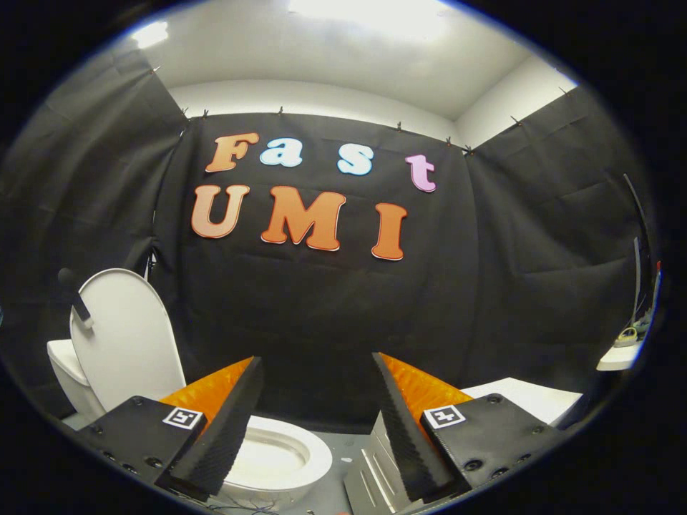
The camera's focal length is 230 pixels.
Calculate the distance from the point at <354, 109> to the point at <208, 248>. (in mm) 1531 mm.
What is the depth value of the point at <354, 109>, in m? 1.405 m.
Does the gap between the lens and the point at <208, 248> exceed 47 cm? Yes.
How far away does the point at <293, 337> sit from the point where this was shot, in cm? 104.8 cm.
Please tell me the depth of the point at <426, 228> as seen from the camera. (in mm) 1159 mm.
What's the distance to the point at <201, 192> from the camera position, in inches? 42.4 in.
